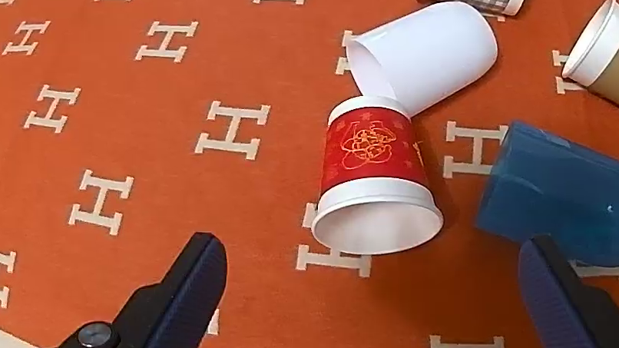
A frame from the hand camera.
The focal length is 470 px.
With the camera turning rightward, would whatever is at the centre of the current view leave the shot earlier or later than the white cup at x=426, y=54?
earlier
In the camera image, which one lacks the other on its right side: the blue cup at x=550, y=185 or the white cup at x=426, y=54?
the blue cup
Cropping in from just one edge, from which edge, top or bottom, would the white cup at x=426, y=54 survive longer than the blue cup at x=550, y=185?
bottom
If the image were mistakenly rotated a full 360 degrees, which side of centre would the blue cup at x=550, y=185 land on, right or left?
right
